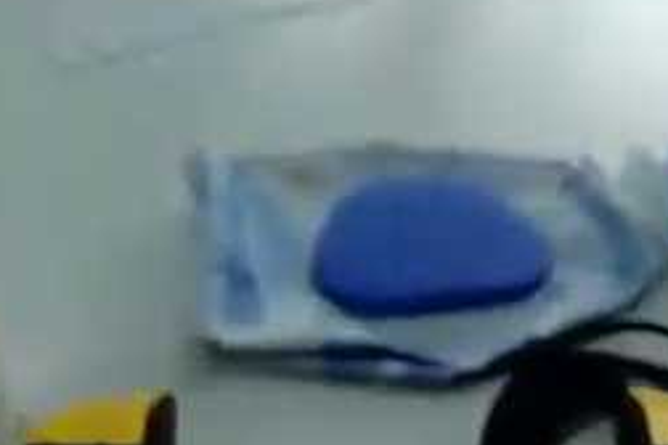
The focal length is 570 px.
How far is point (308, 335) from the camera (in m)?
0.201
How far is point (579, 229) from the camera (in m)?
0.270
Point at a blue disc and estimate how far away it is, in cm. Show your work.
Location: (409, 247)
Opposite edges: (316, 247), (550, 247)
Size in the image = 550 - 316 = 234 px
Real size ≈ 10.8 cm
Depth = focal length * real size / size in the image = 570 * 10.8 / 234 = 26.3 cm
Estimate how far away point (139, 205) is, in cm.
25.7
